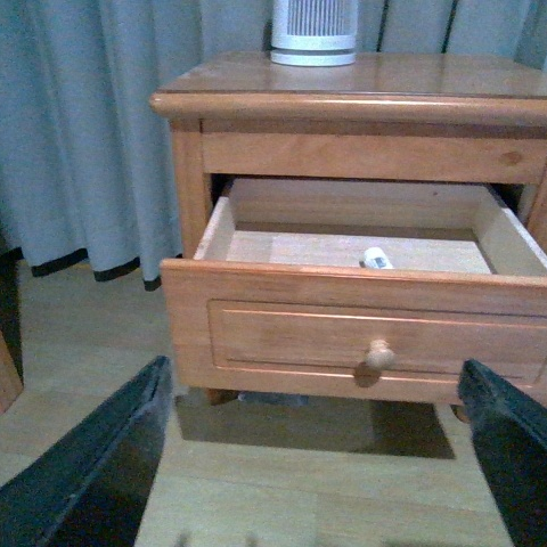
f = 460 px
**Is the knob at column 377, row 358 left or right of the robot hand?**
Right

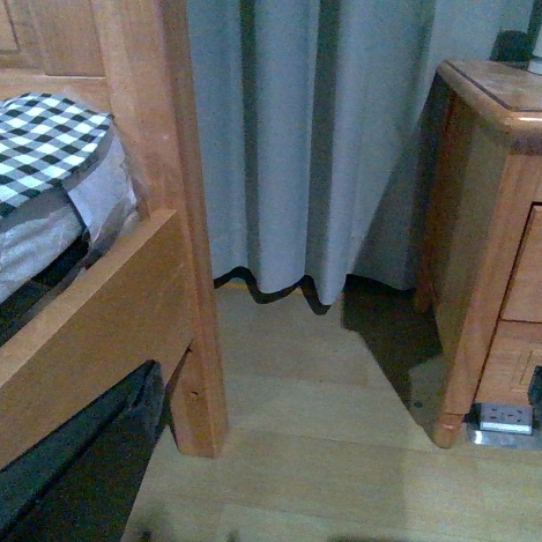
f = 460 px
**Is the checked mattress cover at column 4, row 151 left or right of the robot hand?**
Left

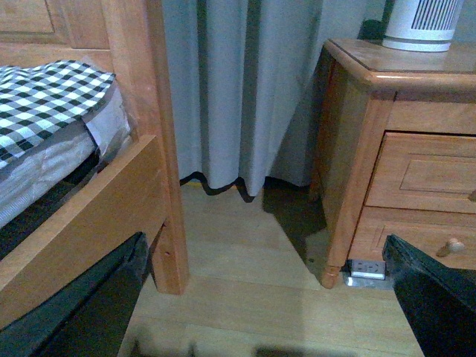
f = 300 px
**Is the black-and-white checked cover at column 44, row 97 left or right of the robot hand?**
Left

